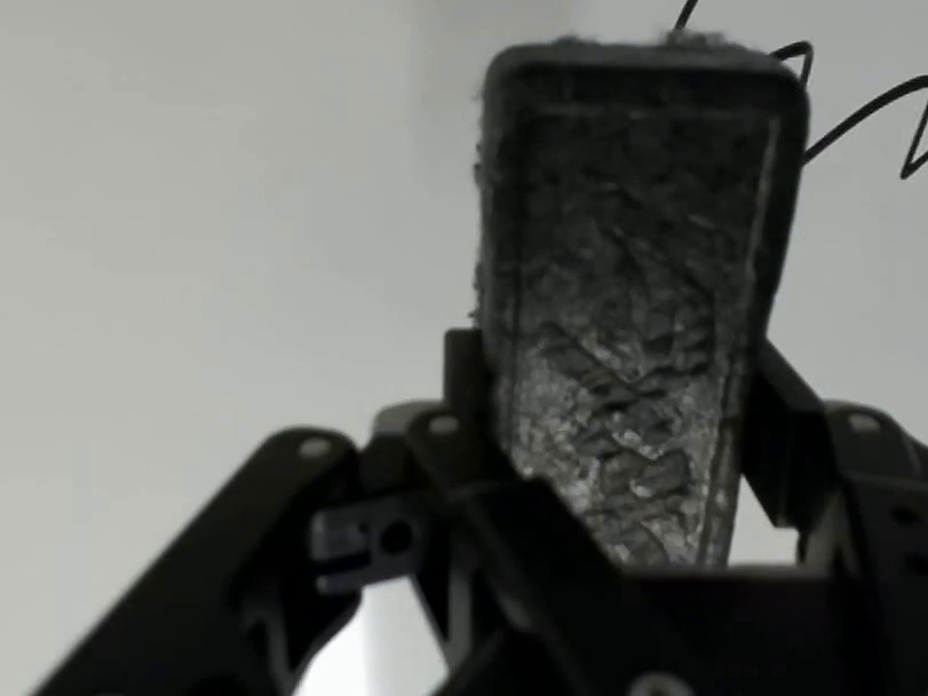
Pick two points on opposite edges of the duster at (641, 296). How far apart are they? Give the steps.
Real size ≈ 4.8 cm
Opposite edges: (476, 267), (768, 319)
Apparent size = √((768 - 476)² + (319 - 267)²) = 297 px
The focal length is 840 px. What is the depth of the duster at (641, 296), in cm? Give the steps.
Depth = focal length · real size / apparent size = 840 · 4.8 / 297 = 13.6 cm
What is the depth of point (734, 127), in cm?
12.4
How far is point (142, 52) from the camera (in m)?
0.285
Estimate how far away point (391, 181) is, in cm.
30.1
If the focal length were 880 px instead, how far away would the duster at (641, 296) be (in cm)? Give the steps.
Depth = focal length · real size / apparent size = 880 · 4.8 / 297 = 14.2 cm
